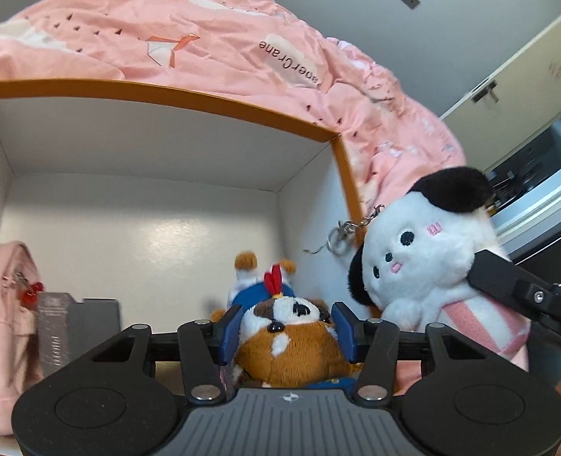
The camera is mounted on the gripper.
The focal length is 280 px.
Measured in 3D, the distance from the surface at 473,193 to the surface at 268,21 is 0.62 m.
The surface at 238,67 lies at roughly 0.46 m from the camera.
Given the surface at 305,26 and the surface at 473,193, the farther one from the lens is the surface at 305,26.
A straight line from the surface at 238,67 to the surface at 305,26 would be 0.62 m long.
